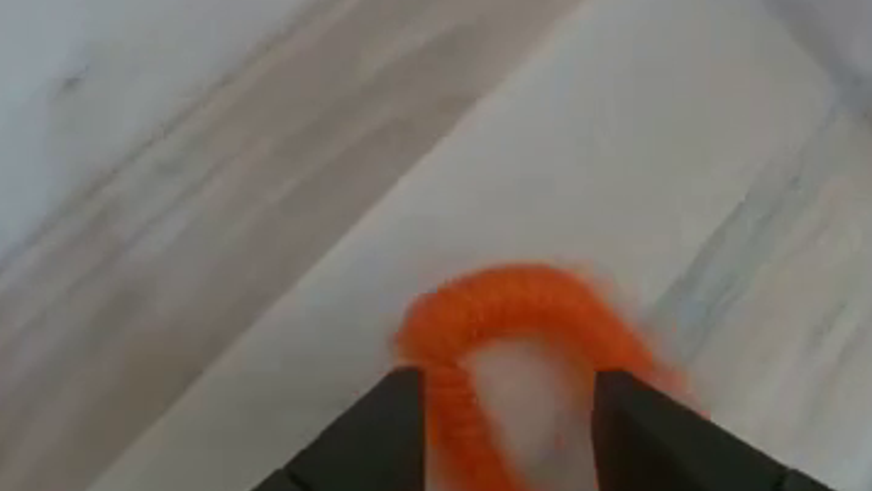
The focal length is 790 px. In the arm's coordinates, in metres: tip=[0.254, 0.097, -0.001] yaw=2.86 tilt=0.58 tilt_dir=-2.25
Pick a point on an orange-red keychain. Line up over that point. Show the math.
Orange-red keychain: pixel (516, 423)
Spot straight below the gripper: (493, 410)
Gap right in the picture ≈ 0.005 m
Gap up in the picture ≈ -0.002 m
Picture right, in the arm's axes = (cos(yaw), sin(yaw)) = (cos(2.86), sin(2.86)) = (-0.961, 0.278)
Picture up, in the arm's axes = (-sin(yaw), cos(yaw)) = (-0.278, -0.961)
Move = gap right × picture right + gap up × picture up = 0.005 × (-0.961, 0.278) + (-0.002) × (-0.278, -0.961) = (-0.004, 0.003) m
Target = tip + move = (0.254, 0.097) + (-0.004, 0.003) = (0.250, 0.100) m
Length of the move = √((-0.004)² + 0.003²) = 0.005 m
Lined up before the move (within 0.02 m)? 0.005 < 0.02, so yes
